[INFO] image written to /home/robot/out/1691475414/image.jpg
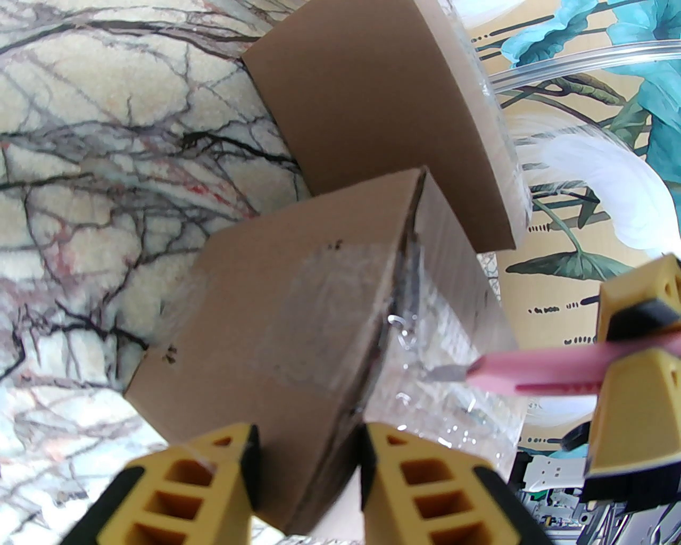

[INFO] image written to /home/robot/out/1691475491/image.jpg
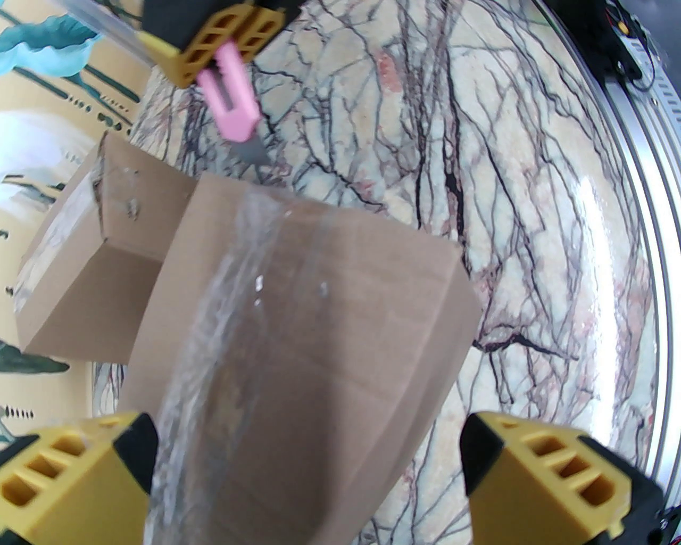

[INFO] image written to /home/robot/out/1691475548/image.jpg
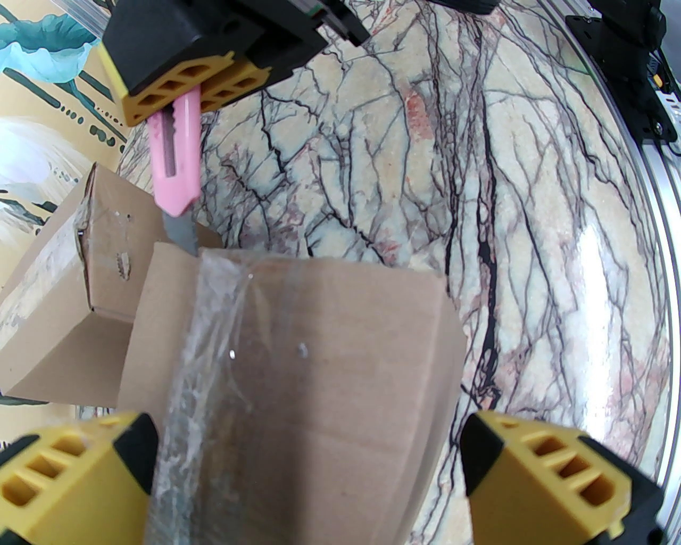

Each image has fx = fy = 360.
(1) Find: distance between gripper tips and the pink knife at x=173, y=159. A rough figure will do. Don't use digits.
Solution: Eleven centimetres.
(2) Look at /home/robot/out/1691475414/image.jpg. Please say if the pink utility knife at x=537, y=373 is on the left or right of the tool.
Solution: Right.
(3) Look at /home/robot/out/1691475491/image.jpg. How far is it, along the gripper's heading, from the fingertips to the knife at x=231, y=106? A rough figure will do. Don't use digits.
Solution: Twelve centimetres.
